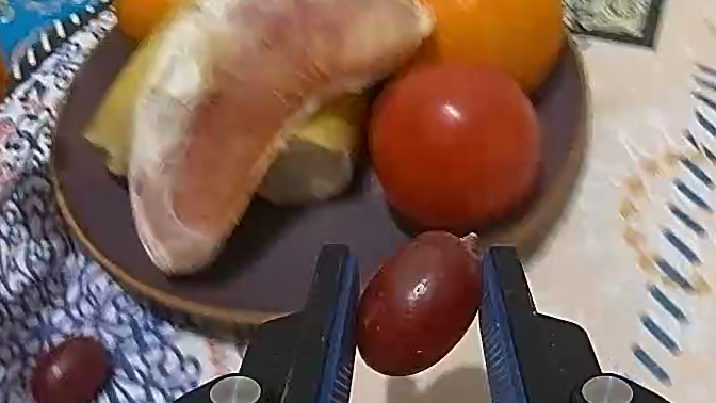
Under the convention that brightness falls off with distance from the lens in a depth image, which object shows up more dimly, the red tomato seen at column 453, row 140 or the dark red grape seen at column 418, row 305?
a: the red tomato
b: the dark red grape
a
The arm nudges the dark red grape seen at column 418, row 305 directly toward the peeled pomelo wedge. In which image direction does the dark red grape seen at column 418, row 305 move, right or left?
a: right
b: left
b
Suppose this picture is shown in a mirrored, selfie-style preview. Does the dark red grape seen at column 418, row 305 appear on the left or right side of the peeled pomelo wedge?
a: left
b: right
a
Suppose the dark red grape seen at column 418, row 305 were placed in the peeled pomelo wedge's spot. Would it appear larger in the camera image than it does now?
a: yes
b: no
b
